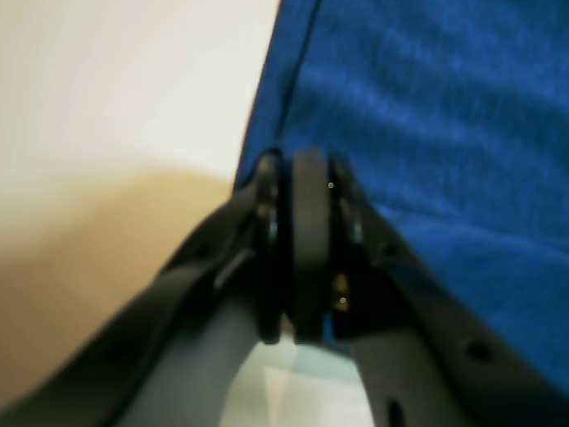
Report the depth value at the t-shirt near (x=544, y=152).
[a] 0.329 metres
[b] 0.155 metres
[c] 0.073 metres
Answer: [b]
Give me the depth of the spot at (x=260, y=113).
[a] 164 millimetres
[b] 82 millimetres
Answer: [a]
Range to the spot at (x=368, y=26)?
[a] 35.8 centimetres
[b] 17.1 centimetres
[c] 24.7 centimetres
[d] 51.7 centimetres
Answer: [b]
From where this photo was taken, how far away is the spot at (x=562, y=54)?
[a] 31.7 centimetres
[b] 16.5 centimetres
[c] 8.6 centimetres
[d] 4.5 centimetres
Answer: [b]
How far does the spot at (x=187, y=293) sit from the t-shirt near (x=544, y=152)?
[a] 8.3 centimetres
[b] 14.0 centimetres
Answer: [b]
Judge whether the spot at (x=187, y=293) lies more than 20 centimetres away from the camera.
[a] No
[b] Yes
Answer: [a]
